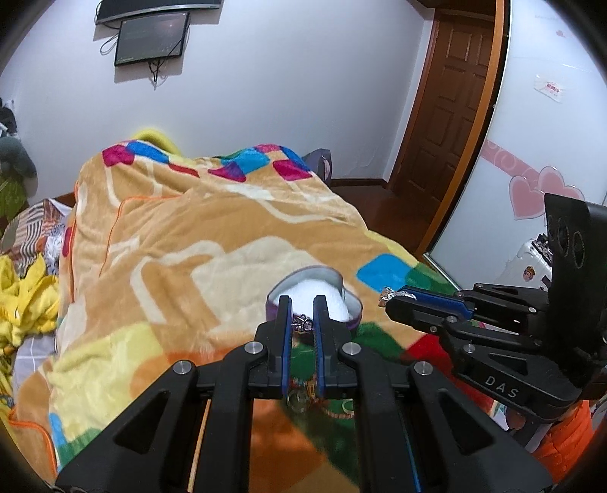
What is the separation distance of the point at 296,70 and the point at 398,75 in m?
0.964

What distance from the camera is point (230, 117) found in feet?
3.991

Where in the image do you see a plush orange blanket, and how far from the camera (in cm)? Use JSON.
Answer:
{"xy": [182, 235], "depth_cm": 30.7}

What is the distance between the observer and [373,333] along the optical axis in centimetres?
23.9

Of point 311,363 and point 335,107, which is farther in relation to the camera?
point 335,107

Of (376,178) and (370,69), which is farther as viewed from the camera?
(376,178)

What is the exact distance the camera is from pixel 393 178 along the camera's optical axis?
6.832 ft

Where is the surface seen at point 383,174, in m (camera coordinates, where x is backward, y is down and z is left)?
(-2.189, -0.705, -0.801)

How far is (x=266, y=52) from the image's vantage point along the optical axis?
102.0 centimetres

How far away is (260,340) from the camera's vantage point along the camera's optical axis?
3.40 inches

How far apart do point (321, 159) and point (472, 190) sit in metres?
0.942

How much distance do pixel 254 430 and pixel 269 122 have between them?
5.086 ft

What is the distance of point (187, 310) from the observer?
23.1cm

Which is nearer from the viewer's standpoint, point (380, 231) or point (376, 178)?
point (380, 231)

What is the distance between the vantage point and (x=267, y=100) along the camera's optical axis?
1247mm

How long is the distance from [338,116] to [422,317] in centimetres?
174.4

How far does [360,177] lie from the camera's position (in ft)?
6.771

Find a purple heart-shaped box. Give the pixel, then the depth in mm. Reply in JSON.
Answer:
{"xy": [326, 269], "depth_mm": 288}

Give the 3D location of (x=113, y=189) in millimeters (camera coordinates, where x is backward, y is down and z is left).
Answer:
(-404, -131, 453)

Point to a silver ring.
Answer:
(385, 292)

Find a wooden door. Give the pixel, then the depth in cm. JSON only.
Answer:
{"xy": [451, 98], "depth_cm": 130.6}
